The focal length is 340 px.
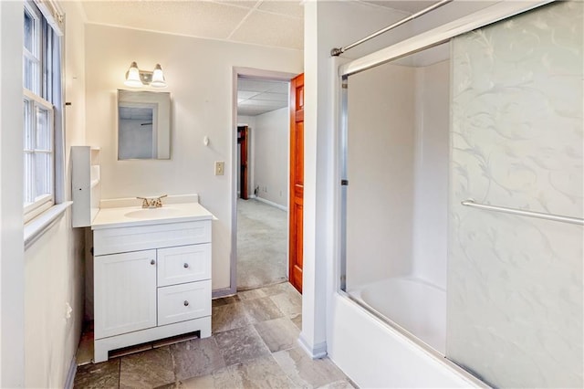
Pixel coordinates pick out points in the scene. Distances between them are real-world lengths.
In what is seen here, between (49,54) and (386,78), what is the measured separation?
188 centimetres

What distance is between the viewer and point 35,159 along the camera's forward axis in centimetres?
145

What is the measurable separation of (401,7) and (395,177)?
42.9 inches

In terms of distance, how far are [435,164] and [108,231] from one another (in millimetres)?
2126

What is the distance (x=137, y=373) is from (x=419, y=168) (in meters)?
2.19

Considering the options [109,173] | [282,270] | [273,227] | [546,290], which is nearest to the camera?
[546,290]

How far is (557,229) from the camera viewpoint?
1.19 m

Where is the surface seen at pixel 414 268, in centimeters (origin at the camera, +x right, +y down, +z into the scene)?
(89, 53, 248)

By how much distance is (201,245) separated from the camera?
2297 mm

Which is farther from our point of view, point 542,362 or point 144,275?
point 144,275

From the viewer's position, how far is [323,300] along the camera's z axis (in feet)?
6.92

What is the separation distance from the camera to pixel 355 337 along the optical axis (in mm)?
1862

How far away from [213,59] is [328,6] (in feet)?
3.86

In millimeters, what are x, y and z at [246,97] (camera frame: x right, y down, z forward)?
(-794, -1708, 6035)

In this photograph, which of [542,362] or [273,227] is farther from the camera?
[273,227]

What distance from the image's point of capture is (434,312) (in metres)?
2.23

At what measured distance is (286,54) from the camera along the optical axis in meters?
3.04

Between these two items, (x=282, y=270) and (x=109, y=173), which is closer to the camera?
(x=109, y=173)

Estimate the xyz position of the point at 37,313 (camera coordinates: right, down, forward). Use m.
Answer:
(-0.91, 0.43, 1.23)

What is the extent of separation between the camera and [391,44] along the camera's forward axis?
2252 mm

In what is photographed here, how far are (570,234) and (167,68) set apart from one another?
2690 millimetres

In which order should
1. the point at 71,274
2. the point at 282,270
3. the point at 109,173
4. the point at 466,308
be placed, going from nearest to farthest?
the point at 466,308 → the point at 71,274 → the point at 109,173 → the point at 282,270

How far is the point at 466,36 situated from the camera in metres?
1.37
